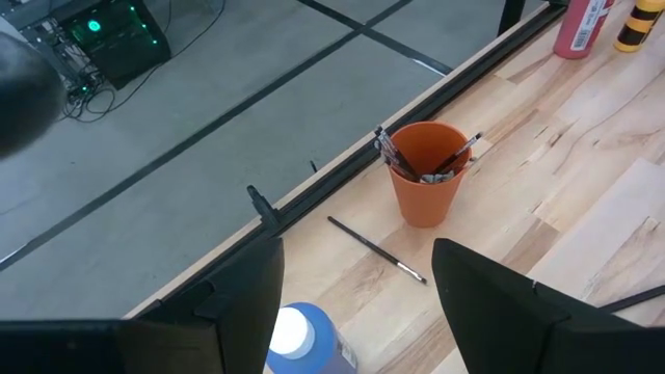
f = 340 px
Q1. Is the gripper's left side, from the camera's view, the side facing the orange plastic cup @ <428, 140>?
A1. no

Q2. Which direction, right or left, must x grow across the image so that the orange plastic cup @ <428, 140> gets a smaller x than the blue bottle @ <310, 351>?
A2. left

Q3. If a second camera were placed far out along the first camera's view direction, facing back at it, which object would it see as closer, the orange plastic cup @ <428, 140> or the white cap @ <292, 342>?
A3. the orange plastic cup

Q4. If the items were listed from top to bottom as they appear in the image, would the orange plastic cup @ <428, 140> come before the blue bottle @ <310, 351>?
A4. yes

